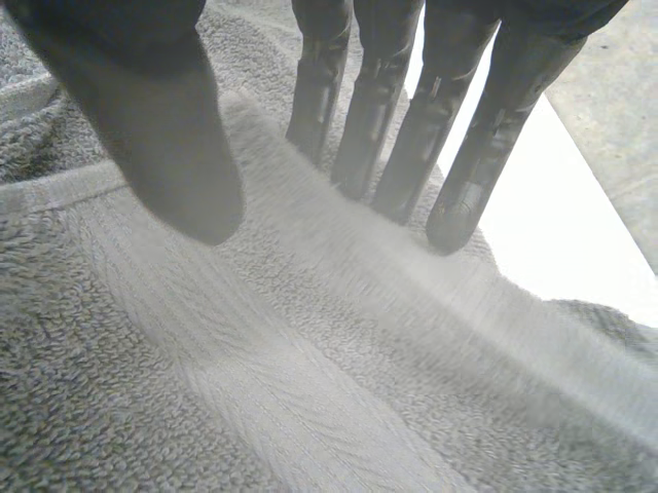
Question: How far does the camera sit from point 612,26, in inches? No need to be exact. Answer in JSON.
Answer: {"estimate_in": 24}

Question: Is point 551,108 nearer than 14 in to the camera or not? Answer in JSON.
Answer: {"estimate": false}

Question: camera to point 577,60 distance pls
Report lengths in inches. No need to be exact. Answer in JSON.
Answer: {"estimate_in": 25}

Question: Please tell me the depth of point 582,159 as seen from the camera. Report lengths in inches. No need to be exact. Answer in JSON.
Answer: {"estimate_in": 24}

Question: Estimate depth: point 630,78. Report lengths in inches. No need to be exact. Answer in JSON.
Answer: {"estimate_in": 23}

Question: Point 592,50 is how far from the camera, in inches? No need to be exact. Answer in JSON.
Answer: {"estimate_in": 24}

